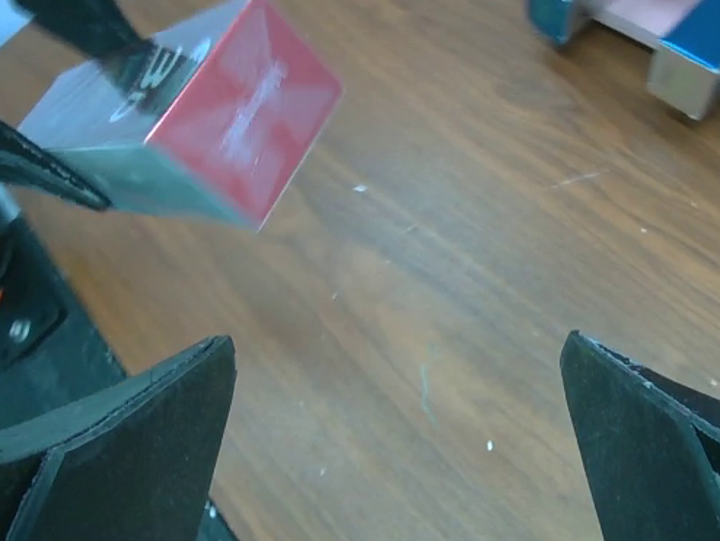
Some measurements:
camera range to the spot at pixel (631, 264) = 364 millimeters
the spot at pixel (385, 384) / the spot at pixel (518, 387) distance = 88 millimeters
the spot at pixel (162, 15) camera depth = 594 millimeters
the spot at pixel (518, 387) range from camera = 359 millimeters
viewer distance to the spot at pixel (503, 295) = 383 millimeters
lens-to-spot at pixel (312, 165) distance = 470 millimeters
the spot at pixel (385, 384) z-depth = 387 millimeters
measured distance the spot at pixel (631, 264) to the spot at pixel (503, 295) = 86 millimeters
